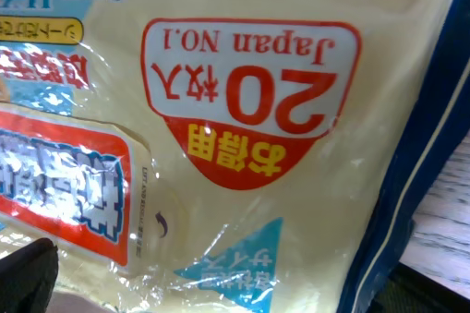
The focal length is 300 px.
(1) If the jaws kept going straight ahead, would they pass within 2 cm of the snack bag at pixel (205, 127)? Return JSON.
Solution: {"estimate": false}
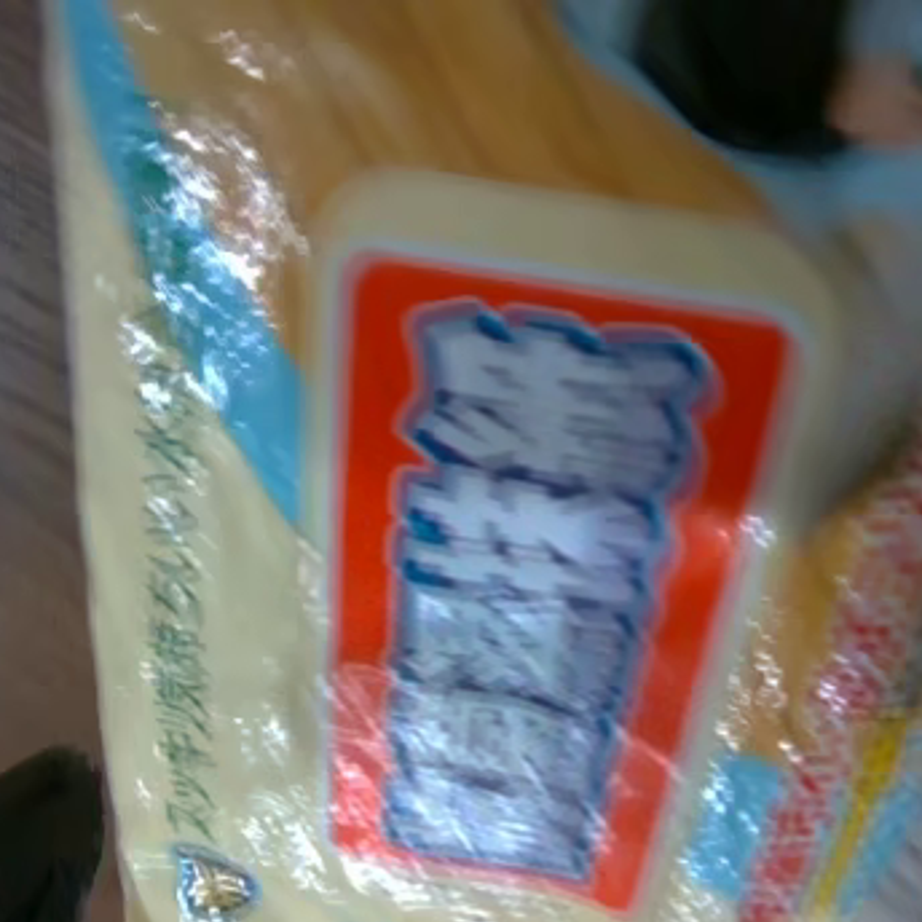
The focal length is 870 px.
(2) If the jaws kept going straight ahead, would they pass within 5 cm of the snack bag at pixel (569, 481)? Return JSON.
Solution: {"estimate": true}
